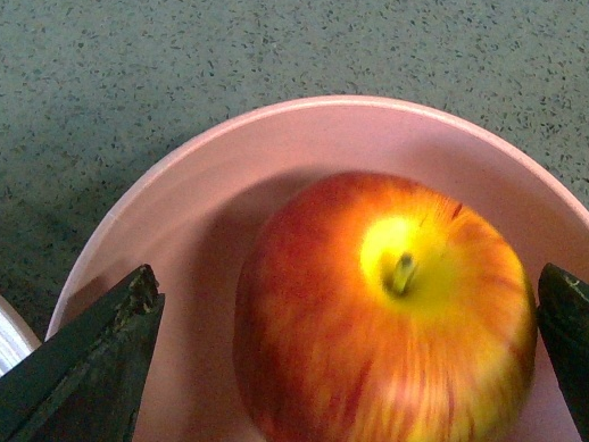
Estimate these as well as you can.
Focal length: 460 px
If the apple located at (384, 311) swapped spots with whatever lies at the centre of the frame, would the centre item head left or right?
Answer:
right
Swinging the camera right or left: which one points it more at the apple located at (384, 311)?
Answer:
right
